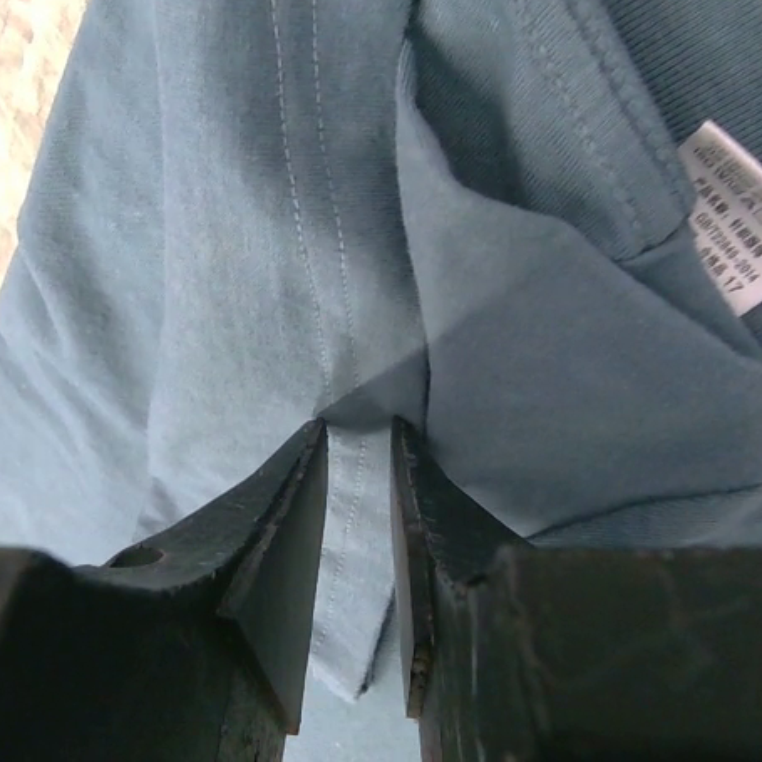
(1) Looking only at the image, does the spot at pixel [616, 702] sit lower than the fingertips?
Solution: Yes.
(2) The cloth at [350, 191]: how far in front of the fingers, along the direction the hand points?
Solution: It's 0.7 in.
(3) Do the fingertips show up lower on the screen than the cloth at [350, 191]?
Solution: Yes.
